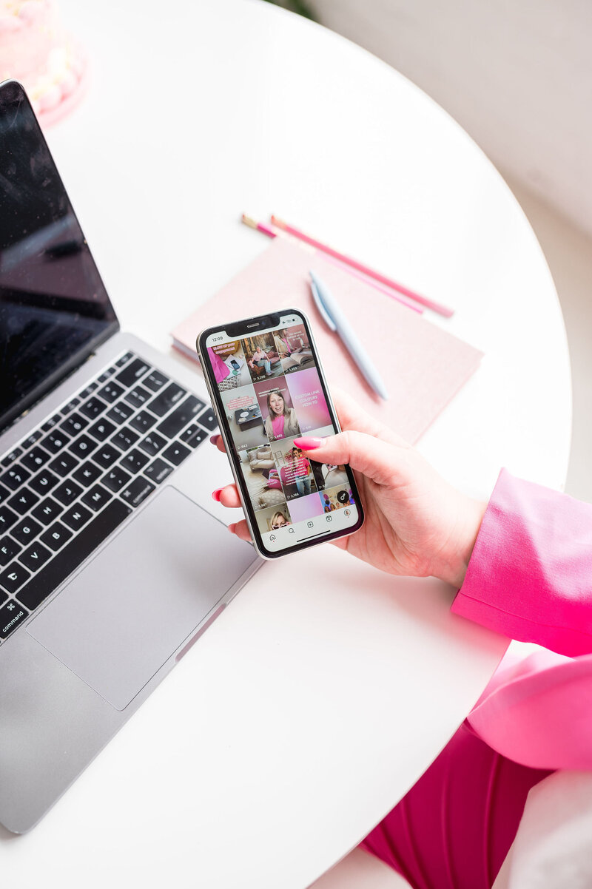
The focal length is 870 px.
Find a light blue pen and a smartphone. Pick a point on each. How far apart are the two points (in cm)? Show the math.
Light blue pen: at (345, 333), depth ≈ 61.4 cm
Smartphone: at (269, 426), depth ≈ 53.5 cm
Offset in the image plane ≈ 8.5 cm
Depth offset = 61.4 - 53.5 = 7.9 cm
Distance = √(offset in the image plane² + depth offset²) = √(8.5² + 7.9²) = 11.6 cm
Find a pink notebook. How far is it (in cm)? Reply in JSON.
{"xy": [371, 317], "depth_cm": 63.3}
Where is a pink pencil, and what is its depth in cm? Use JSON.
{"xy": [362, 268], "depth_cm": 65.8}
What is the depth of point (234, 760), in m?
0.50
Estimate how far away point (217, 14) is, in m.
0.76
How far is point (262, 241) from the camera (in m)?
0.67
